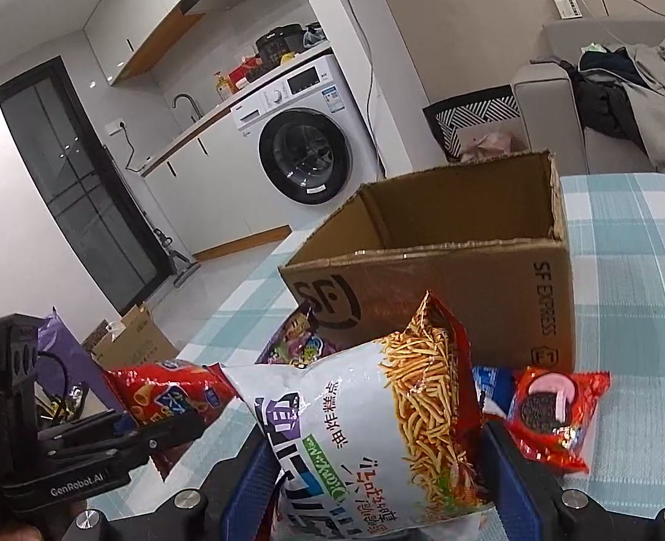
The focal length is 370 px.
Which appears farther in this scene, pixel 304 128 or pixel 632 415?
pixel 304 128

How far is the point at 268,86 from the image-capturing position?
173.8 centimetres

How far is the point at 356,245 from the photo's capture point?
0.38 m

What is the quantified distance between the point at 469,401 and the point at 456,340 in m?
0.02

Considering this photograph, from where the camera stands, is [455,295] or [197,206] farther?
[197,206]

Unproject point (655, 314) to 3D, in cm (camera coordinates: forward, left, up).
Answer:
(21.4, -26.0, -2.3)

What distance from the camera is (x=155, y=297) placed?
2813 mm

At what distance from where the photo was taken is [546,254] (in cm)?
17.3

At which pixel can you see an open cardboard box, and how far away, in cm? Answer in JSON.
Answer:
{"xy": [441, 281], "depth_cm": 22.1}

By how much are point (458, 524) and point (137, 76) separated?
3.60m

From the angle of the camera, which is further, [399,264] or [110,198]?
[110,198]

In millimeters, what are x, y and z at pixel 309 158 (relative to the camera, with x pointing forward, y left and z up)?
(1973, 135, 616)

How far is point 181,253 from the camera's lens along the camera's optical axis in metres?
3.03

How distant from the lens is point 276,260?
0.68m

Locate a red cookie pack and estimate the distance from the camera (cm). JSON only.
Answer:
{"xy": [555, 413], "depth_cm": 17.1}

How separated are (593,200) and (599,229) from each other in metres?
0.08

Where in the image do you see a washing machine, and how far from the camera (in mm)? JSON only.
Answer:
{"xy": [303, 142], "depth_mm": 1911}

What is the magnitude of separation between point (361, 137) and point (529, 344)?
1684 millimetres

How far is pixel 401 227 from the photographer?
40.9 centimetres

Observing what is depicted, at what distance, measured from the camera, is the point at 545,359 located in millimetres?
213
